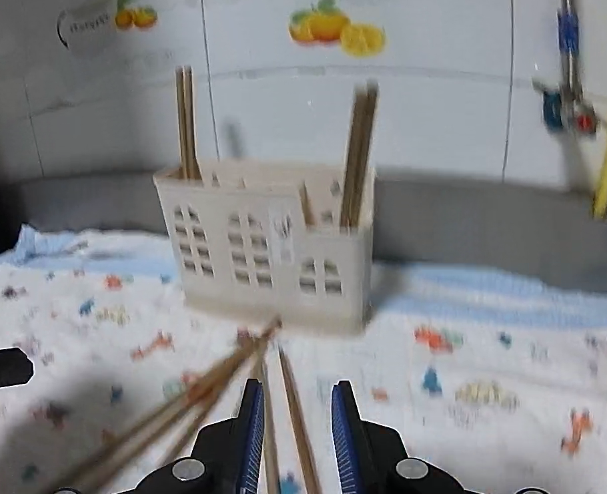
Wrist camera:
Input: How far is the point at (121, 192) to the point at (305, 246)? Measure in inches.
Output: 12.3 inches
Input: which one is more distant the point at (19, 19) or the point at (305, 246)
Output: the point at (19, 19)
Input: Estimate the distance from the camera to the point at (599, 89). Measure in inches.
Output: 13.0 inches
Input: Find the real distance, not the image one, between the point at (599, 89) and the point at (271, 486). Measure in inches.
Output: 18.9 inches
